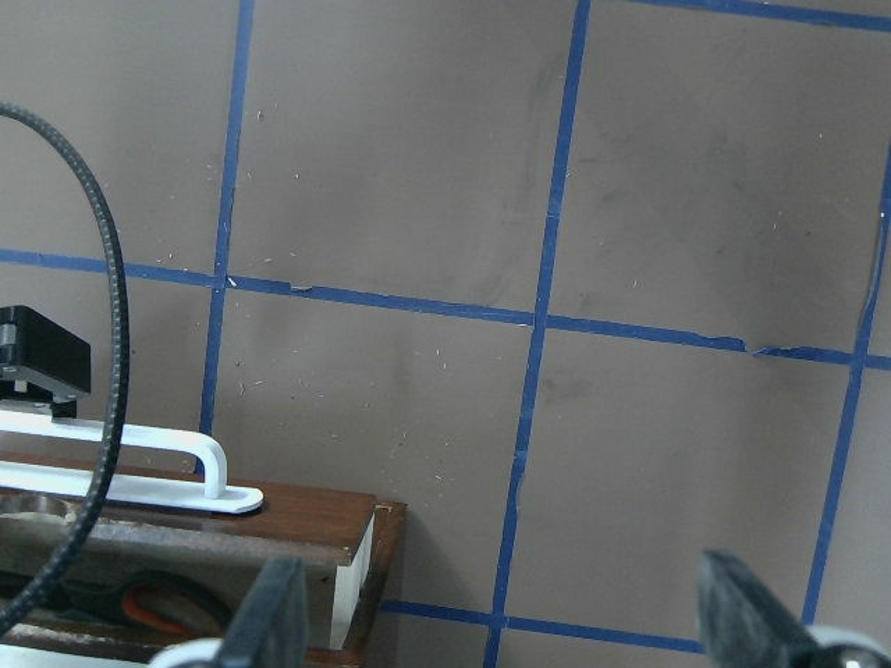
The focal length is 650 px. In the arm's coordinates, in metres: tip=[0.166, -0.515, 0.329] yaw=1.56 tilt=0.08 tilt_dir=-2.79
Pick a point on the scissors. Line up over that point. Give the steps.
Scissors: at (162, 601)
Where the gripper would land: (481, 399)
Offset right in the image ≈ -0.184 m
Offset up in the image ≈ -0.093 m
Image right, in the arm's axes = (cos(yaw), sin(yaw)) = (cos(1.56), sin(1.56)) = (0.011, 1.000)
Image up, in the arm's axes = (-sin(yaw), cos(yaw)) = (-1.000, 0.011)
Move = offset right * image right + offset up * image up = -0.184 * (0.011, 1.000) + (-0.093) * (-1.000, 0.011) = (0.091, -0.185) m
Goal = tip + move = (0.166, -0.515) + (0.091, -0.185) = (0.257, -0.700) m
Distance to move = sqrt(0.091^2 + (-0.185)^2) = 0.206 m
Lined up to begin with (within 0.02 m)? 0.206 >= 0.02, so no
